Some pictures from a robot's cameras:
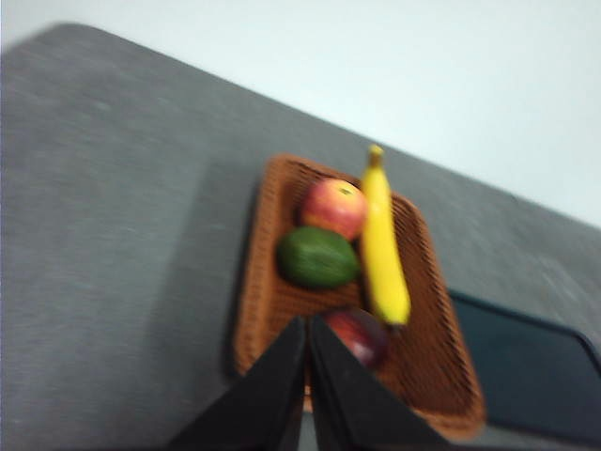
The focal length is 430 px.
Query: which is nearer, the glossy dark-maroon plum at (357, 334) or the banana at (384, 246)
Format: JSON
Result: {"estimate": "glossy dark-maroon plum"}
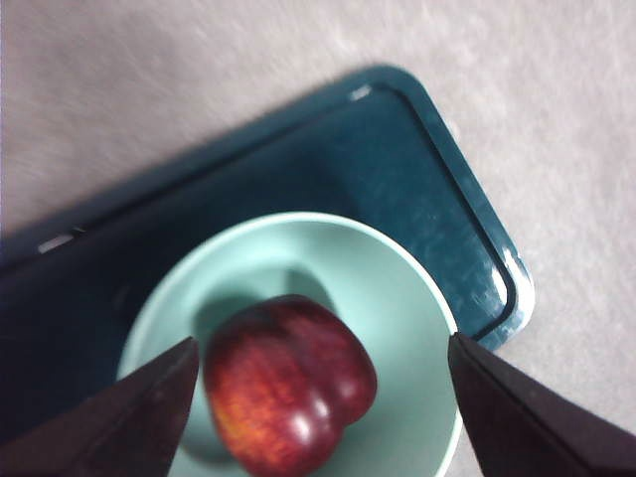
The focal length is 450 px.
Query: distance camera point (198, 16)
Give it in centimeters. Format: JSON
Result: {"estimate_cm": 22.6}
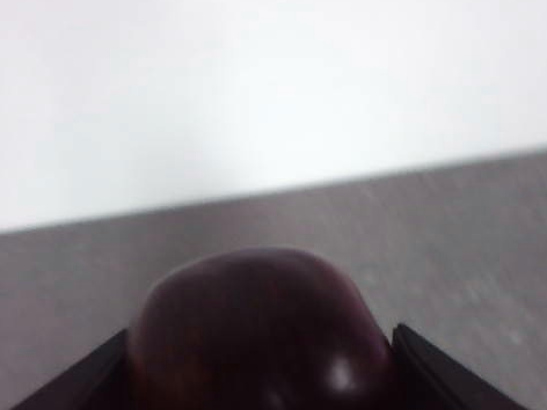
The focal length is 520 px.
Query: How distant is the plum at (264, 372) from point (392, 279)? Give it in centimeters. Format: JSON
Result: {"estimate_cm": 60.6}
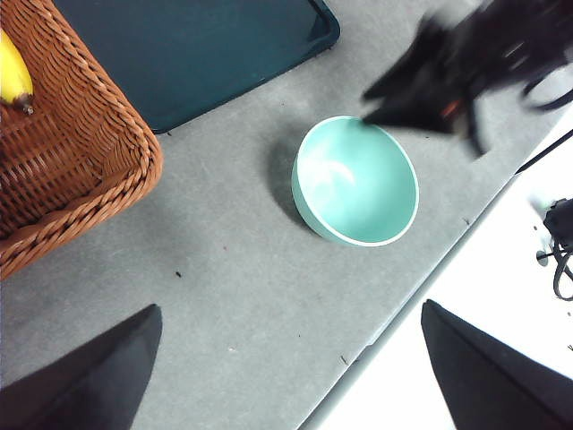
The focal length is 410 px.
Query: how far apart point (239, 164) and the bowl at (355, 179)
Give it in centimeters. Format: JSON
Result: {"estimate_cm": 11.9}
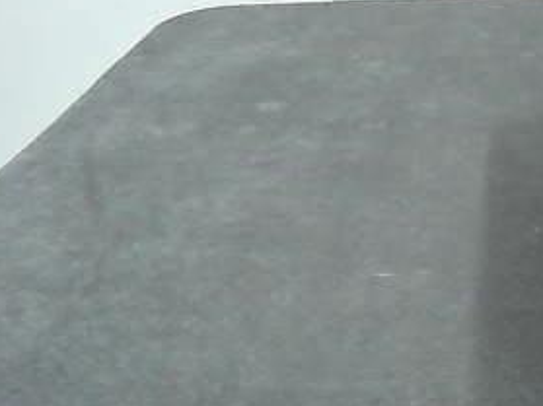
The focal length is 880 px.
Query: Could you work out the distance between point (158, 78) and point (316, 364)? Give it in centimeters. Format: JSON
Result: {"estimate_cm": 34.8}
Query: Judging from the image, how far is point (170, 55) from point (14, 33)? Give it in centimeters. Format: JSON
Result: {"estimate_cm": 19.4}
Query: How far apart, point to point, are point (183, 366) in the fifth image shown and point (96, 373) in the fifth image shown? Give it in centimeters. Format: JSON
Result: {"estimate_cm": 3.3}
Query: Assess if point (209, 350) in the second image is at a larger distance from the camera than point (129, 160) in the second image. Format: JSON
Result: {"estimate": false}
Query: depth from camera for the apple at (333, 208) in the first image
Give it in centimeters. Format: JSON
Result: {"estimate_cm": 42.0}
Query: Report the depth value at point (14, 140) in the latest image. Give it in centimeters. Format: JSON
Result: {"estimate_cm": 86.0}
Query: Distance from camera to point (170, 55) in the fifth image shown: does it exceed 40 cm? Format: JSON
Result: {"estimate": true}
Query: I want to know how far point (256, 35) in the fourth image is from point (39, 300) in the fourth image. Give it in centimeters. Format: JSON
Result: {"estimate_cm": 31.1}
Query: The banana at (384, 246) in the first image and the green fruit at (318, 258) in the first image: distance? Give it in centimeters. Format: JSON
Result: {"estimate_cm": 8.8}
